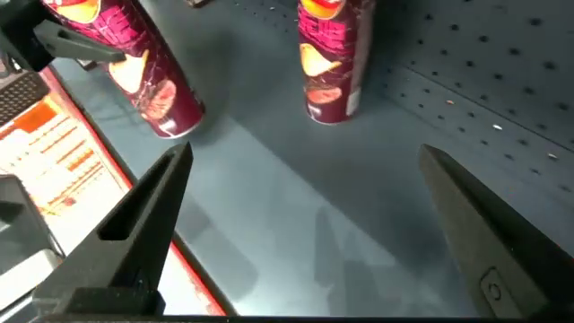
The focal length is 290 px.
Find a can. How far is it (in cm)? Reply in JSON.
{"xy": [114, 21], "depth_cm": 23.1}
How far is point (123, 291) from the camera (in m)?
0.062
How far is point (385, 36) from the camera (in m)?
0.334
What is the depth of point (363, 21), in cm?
24.3
